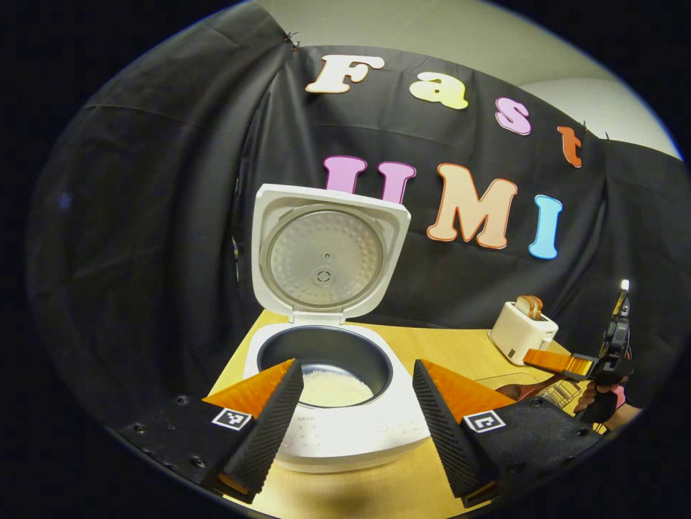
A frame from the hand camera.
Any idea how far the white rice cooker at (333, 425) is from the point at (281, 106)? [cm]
94.2 cm
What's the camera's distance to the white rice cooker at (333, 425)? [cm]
16.3 cm
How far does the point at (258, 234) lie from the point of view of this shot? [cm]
30.1 cm
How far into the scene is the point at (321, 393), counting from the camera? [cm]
31.9 cm
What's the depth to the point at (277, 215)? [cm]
29.8 cm
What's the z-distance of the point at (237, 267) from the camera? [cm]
73.2 cm
